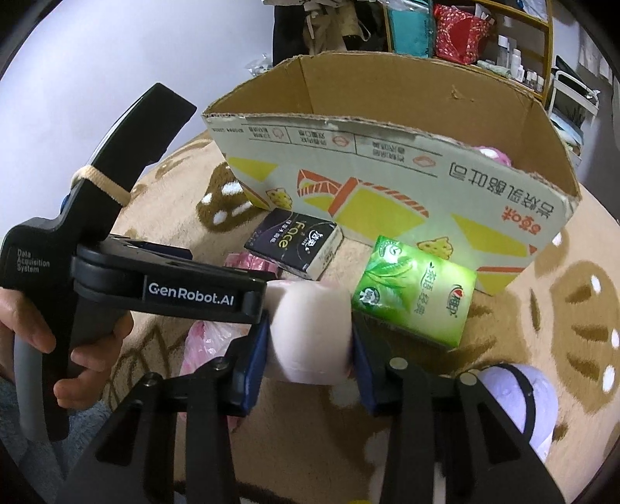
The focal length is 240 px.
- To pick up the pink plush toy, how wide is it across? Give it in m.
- The width of the pink plush toy is 0.035 metres.
